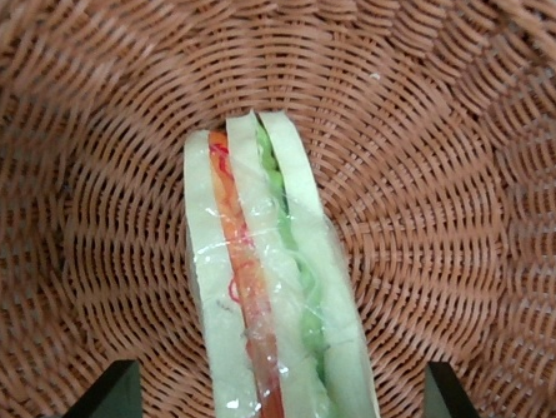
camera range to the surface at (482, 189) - 22.1 centimetres
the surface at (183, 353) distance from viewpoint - 24.4 centimetres
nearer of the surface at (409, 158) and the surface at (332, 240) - the surface at (332, 240)
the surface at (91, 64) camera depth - 21.9 centimetres
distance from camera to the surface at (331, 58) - 22.3 centimetres
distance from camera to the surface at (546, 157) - 19.5 centimetres
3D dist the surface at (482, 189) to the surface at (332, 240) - 9.3 centimetres
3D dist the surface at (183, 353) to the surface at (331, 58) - 15.9 centimetres
